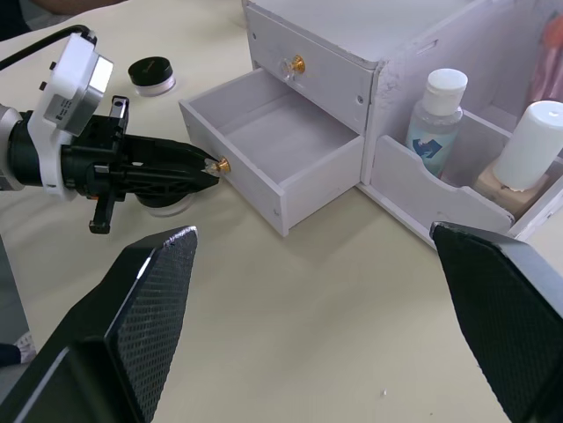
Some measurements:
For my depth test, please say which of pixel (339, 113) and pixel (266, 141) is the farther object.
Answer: Pixel (266, 141).
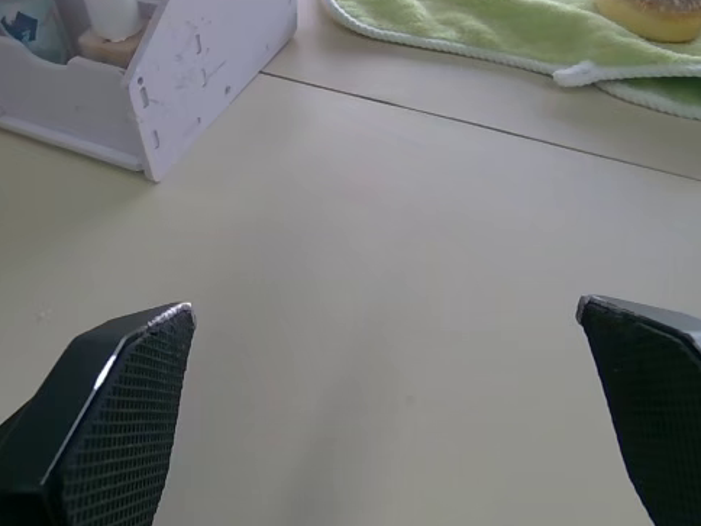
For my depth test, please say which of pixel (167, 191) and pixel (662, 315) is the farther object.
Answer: Pixel (167, 191).
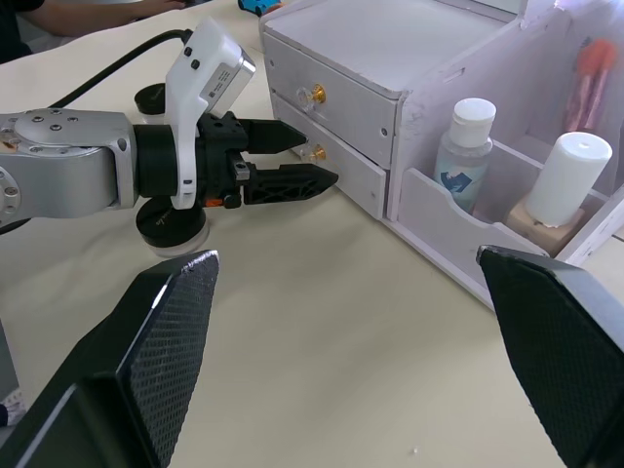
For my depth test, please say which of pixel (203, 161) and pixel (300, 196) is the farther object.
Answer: Pixel (300, 196).
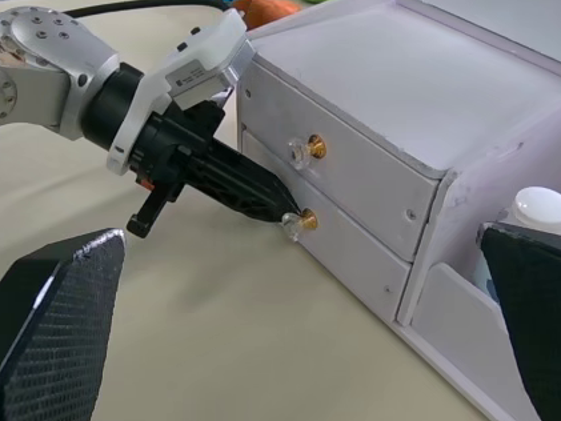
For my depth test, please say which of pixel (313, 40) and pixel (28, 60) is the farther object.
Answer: Pixel (313, 40).
